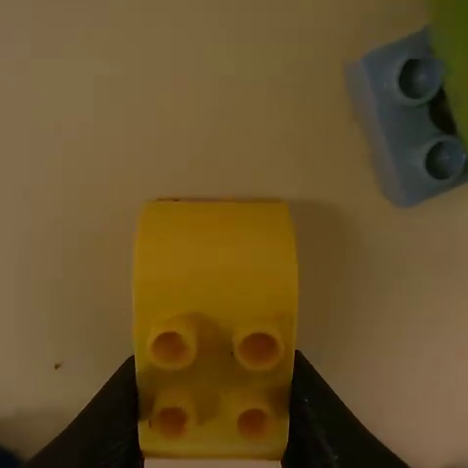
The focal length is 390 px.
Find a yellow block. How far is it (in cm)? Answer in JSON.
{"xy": [215, 254], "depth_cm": 7.2}
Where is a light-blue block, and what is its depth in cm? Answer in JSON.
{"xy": [411, 120], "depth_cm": 8.3}
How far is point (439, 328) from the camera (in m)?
0.10
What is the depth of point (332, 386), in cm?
10.7
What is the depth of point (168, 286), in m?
0.07
